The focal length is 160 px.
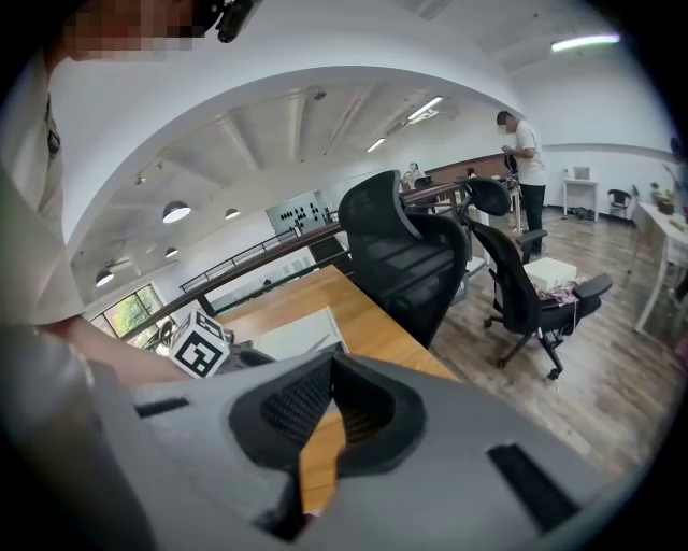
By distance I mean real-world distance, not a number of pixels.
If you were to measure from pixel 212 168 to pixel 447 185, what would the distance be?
5570mm

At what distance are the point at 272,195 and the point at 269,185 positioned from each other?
0.382m

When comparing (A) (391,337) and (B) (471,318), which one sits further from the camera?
(B) (471,318)

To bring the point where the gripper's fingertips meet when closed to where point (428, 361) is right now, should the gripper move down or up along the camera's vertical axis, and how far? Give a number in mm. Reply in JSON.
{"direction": "down", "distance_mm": 131}

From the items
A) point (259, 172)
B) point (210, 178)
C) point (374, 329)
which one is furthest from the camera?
point (259, 172)

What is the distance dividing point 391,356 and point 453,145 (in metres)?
6.266

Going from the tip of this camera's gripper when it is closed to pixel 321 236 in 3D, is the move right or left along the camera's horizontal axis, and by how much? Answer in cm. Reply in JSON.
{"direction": "left", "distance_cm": 8.9}

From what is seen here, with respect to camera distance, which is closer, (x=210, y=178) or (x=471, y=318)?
(x=471, y=318)

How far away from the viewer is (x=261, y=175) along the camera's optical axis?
16.764 feet

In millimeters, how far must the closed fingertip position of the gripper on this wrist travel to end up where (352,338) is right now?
362

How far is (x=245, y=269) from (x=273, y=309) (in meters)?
0.464

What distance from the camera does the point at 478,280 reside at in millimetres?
1396

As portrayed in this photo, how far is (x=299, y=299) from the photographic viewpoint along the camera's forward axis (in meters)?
0.770

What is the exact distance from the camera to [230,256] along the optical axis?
556.9 cm

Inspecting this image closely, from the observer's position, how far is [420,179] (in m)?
2.210

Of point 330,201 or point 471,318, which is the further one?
point 330,201

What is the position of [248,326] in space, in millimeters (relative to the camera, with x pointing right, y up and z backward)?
(-409, -242, -696)

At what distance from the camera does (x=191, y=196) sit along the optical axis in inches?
155.61

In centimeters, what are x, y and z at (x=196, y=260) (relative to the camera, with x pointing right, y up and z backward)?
(-537.9, 55.5, -512.1)

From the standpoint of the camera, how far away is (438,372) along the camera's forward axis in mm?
265

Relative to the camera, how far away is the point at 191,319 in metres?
0.179

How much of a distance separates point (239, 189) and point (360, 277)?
6398mm

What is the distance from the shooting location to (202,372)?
16.4 cm

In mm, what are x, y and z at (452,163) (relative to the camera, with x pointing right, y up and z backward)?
(3712, 3581, -3902)

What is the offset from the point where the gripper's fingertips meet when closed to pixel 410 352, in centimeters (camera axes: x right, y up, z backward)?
(17.9, -12.5, -22.8)

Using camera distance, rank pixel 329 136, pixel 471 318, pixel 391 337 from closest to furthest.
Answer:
1. pixel 391 337
2. pixel 471 318
3. pixel 329 136

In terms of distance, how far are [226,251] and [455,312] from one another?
6.819 m
